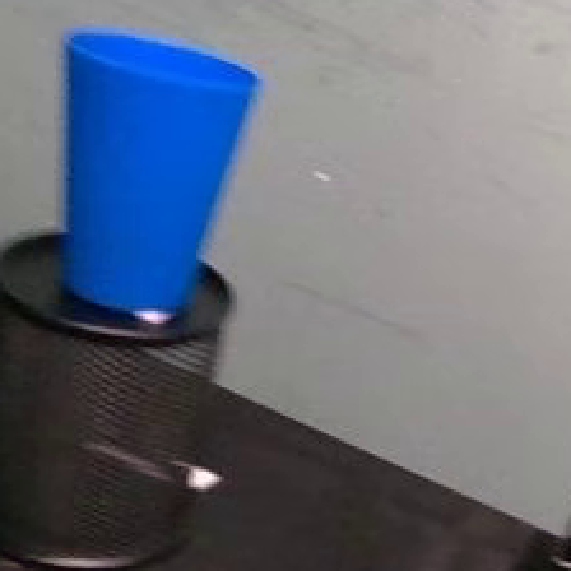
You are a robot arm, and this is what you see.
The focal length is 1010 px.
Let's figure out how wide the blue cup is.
It's about 4.9 cm across.

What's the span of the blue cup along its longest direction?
About 9.4 cm, I think.

